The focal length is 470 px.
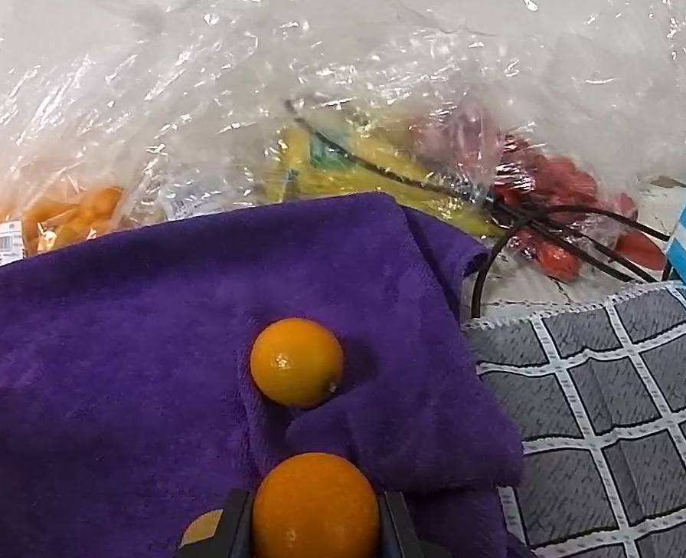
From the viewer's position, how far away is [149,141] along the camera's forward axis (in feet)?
0.972

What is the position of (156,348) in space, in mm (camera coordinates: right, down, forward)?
(-88, 30, 210)

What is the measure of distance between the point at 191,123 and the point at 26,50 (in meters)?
0.138

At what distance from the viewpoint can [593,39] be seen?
308mm

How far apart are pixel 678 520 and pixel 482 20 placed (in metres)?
0.250

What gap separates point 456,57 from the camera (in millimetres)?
224

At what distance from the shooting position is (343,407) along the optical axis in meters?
0.163

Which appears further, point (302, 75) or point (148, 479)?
point (302, 75)

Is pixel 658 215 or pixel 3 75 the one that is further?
pixel 658 215

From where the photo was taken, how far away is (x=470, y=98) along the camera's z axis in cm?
23.6

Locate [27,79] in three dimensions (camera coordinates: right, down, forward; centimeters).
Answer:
(-21.5, -15.8, 26.2)

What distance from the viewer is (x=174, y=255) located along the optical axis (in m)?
0.245

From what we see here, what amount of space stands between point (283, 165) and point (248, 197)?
0.027 metres

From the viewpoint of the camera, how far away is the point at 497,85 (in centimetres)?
23.6

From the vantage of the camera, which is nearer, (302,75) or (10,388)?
(10,388)

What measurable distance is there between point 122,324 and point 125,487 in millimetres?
101

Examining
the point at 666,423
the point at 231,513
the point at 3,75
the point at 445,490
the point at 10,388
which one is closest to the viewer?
the point at 231,513

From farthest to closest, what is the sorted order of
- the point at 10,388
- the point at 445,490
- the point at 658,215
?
the point at 658,215, the point at 10,388, the point at 445,490

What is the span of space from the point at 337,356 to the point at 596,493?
10.7cm

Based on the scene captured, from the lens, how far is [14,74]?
10.04 inches

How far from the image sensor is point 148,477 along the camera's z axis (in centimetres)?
15.4

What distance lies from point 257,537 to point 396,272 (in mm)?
130

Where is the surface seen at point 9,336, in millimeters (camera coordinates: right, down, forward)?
(-201, 24, 234)
